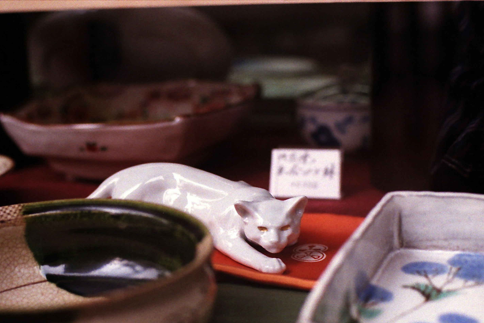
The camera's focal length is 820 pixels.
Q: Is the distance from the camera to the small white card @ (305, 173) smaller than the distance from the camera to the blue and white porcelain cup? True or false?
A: true
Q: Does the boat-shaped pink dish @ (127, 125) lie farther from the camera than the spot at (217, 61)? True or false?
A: false
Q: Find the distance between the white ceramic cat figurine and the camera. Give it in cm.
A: around 63.8 centimeters
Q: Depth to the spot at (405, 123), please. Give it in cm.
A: around 69.9 centimeters
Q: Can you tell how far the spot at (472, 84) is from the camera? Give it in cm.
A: around 65.0 centimeters
